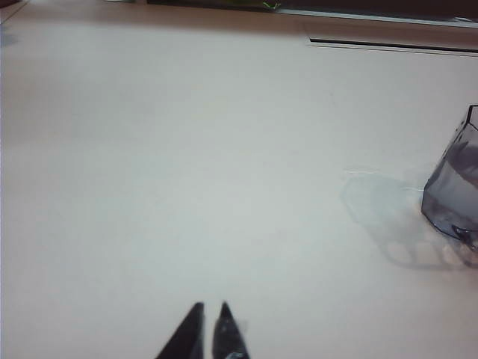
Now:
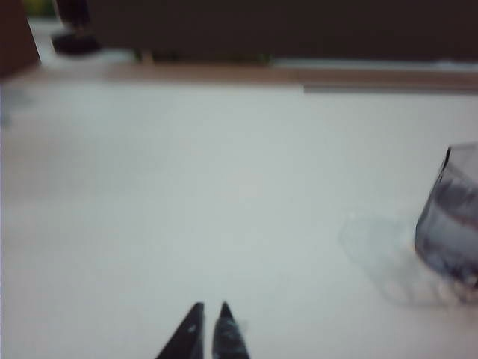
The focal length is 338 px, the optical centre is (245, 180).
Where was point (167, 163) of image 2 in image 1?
[164, 113]
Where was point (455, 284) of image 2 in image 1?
[461, 247]
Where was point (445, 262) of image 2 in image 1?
[453, 226]
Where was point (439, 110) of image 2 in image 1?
[455, 65]
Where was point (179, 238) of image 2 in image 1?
[176, 193]
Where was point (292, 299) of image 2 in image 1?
[292, 258]
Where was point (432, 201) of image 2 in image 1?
[446, 162]
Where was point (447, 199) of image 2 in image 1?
[462, 161]
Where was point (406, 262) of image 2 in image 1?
[411, 224]
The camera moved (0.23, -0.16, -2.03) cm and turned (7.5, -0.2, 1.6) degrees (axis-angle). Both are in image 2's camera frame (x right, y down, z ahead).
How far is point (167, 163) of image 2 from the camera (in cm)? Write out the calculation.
Same point in image 1: (164, 113)
Lens distortion: small
With the camera's turn undone = (164, 113) rotated by (-7.5, 0.2, -1.6) degrees = (165, 160)
Disparity in y = 160 - 163 = -3 px, too small to triangulate
Estimated depth ≈ 45.7 cm
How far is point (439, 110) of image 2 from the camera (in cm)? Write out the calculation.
Same point in image 1: (455, 65)
Lens distortion: small
With the camera's turn undone = (455, 65) rotated by (-7.5, 0.2, -1.6) degrees = (447, 107)
Disparity in x = 447 - 439 = 8 px, too small to triangulate
Estimated depth ≈ 62.4 cm
